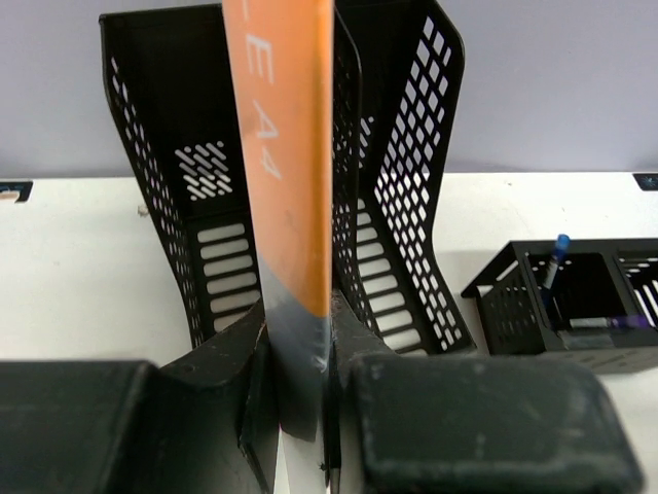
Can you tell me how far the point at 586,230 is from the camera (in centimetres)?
55.8

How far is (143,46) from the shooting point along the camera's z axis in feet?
0.963

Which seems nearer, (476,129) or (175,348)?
(175,348)

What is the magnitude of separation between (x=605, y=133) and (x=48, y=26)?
2.199 ft

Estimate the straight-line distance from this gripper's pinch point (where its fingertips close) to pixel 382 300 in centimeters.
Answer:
34.1

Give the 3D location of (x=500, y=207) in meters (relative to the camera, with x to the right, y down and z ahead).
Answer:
(0.252, -0.061, 0.566)

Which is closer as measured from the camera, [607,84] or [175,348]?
[175,348]

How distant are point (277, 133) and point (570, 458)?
57 millimetres

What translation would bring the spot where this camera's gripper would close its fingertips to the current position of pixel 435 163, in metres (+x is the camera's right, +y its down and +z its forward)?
(0.107, -0.095, 0.210)

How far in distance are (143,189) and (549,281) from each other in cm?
36.7

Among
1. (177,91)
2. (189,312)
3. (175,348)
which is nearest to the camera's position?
(177,91)

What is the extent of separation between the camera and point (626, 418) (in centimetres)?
43.5

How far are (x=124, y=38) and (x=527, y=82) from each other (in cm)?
42.7

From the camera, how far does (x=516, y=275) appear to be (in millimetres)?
382

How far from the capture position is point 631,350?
345 mm

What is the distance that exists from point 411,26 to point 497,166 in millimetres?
323

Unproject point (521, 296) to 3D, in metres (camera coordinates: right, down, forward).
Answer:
(0.187, 0.043, 0.374)

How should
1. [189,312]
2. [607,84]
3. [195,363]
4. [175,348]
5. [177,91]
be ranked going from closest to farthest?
1. [195,363]
2. [177,91]
3. [189,312]
4. [175,348]
5. [607,84]

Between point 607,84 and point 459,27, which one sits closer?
point 459,27

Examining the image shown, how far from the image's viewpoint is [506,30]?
40.8cm

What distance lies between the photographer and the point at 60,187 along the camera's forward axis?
53.3 cm

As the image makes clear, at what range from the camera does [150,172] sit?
0.322 m

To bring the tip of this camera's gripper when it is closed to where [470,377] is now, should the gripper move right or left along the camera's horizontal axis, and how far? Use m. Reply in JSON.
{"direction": "right", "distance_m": 0.018}

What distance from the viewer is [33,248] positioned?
48.6cm

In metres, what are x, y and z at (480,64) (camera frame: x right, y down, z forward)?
(0.176, -0.206, 0.442)

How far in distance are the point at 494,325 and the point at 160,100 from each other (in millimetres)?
396

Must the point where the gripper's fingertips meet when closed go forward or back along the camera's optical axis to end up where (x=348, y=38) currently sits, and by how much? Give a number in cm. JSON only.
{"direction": "forward", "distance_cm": 12.6}
